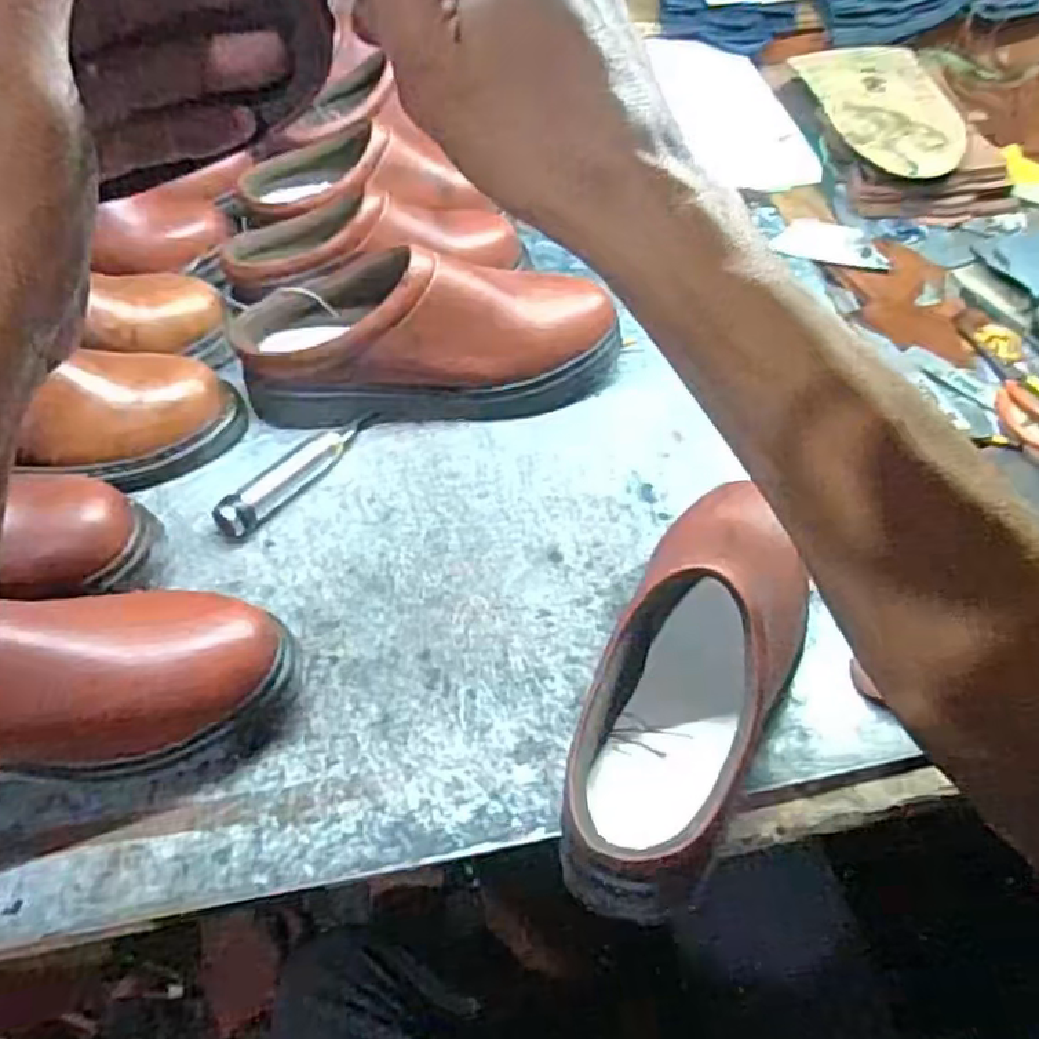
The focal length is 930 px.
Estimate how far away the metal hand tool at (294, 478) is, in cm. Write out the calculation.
Edge pixels: (222, 536), (372, 416)
Real size across the view ≈ 14.1 cm
Apparent size = sqrt((372 - 222)^2 + (536 - 416)^2) = 192 px
Depth = focal length * real size / apparent size = 930 * 14.1 / 192 = 68.3 cm
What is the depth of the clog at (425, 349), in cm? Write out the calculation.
Edge pixels: (229, 342), (618, 325)
Real size across the view ≈ 30.1 cm
Apparent size = sqrt((618 - 229)^2 + (342 - 325)^2) = 389 px
Depth = focal length * real size / apparent size = 930 * 30.1 / 389 = 72.0 cm
